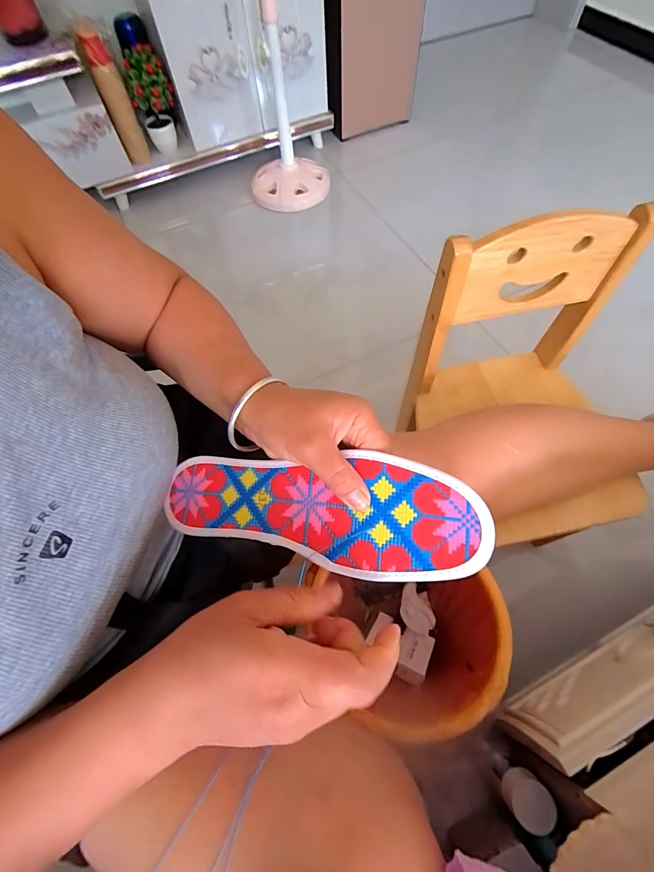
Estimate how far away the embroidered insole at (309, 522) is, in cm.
26.9
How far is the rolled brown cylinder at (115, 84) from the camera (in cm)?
109.3
